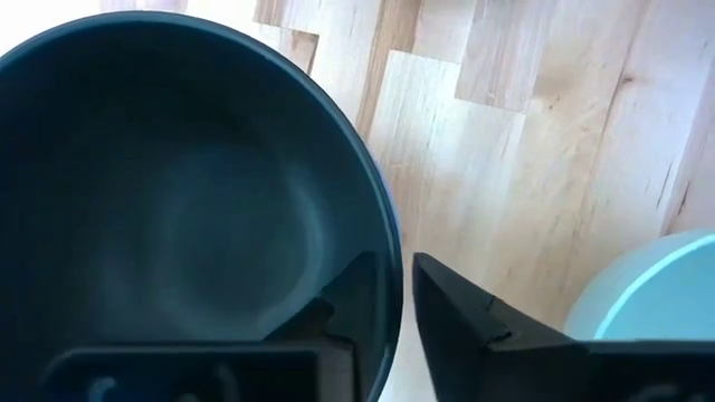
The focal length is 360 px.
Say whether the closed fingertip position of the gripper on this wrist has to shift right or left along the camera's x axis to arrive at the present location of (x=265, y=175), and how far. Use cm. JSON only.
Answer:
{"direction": "left", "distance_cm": 4.9}

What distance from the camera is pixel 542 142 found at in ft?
0.691

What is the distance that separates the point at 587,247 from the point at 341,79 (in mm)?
177

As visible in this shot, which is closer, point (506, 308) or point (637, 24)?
point (506, 308)

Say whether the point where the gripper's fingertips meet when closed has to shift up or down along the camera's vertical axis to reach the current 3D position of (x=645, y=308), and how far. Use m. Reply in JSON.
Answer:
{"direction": "down", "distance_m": 0.039}

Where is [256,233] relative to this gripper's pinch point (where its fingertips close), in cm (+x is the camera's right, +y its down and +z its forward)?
(-5.3, -0.7, 4.0)

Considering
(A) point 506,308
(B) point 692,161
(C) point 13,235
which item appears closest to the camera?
(A) point 506,308

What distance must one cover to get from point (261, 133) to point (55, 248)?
0.086 metres

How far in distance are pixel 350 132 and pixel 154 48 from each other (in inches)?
2.62

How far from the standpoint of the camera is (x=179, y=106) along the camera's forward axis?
13.1cm

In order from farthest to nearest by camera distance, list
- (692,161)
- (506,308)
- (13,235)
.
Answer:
(692,161) → (13,235) → (506,308)

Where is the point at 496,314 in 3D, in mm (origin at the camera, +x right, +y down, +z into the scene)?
(25, 20, 67)

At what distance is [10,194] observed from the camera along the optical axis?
0.392ft

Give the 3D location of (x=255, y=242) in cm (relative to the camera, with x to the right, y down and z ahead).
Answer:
(-4.4, 1.6, 14.9)

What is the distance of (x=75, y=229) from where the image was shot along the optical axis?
134mm

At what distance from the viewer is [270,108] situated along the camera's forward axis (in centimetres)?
12.7

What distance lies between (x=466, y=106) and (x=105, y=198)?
186mm

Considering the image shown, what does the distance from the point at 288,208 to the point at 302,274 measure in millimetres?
28

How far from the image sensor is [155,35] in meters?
0.103

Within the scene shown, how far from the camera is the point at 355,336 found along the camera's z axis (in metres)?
0.064

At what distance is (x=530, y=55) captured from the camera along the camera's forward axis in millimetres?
210

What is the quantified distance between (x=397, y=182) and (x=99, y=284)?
0.154 m

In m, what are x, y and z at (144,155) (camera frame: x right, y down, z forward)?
(-0.083, -0.019, 0.139)

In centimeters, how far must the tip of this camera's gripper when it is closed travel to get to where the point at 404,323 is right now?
12.5

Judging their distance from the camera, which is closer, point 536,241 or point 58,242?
point 58,242

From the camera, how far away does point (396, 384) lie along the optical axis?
0.221 m

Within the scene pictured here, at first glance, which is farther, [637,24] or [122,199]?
[637,24]
